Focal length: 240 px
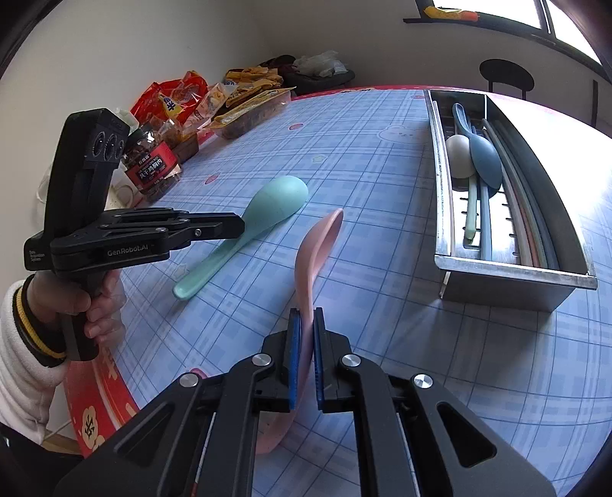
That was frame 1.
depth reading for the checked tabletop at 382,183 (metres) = 0.189
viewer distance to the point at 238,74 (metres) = 0.815
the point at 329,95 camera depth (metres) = 0.435
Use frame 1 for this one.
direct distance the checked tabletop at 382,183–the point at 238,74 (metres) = 1.055
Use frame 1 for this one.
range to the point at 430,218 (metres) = 0.149
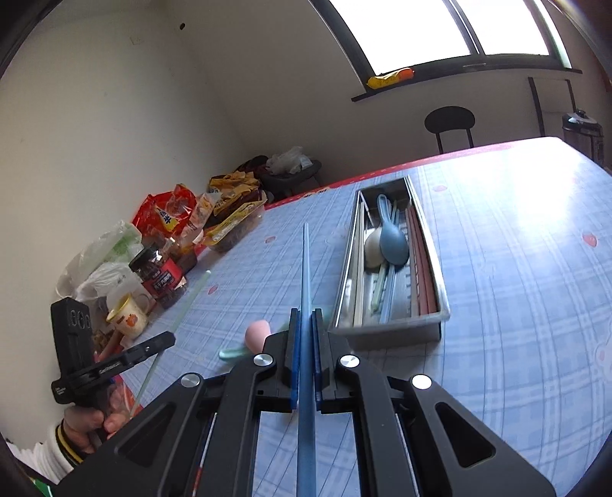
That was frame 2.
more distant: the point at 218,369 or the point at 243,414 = point at 218,369
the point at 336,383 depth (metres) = 0.074
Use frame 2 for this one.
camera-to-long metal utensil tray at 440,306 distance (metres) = 0.148
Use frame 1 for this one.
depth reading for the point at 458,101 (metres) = 0.209
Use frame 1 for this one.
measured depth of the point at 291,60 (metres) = 0.896
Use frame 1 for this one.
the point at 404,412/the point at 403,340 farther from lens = point at 403,340
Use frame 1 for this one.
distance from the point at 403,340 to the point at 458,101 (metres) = 0.303
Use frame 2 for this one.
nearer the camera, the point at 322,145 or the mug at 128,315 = mug at 128,315
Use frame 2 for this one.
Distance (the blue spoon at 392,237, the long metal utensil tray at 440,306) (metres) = 0.133
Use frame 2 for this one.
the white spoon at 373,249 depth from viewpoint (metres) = 0.278
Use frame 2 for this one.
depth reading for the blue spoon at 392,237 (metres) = 0.267
